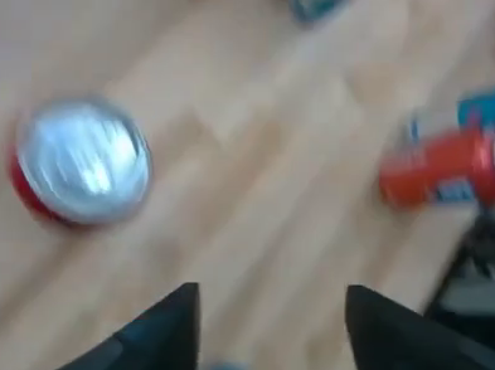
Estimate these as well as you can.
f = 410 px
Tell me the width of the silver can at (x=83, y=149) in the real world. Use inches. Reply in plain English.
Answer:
For the silver can at (x=83, y=149), the width is 2.2 inches.
